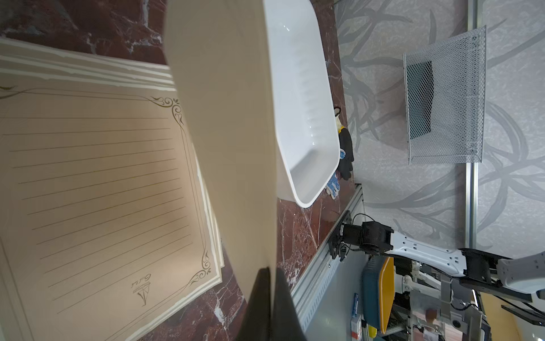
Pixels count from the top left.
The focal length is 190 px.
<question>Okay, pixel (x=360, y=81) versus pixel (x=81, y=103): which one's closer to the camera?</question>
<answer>pixel (x=81, y=103)</answer>
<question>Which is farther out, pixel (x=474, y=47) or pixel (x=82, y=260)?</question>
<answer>pixel (x=474, y=47)</answer>
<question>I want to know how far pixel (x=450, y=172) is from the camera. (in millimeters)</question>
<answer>698</answer>
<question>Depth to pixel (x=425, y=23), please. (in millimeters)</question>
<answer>627</answer>
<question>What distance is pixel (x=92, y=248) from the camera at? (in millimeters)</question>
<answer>183</answer>
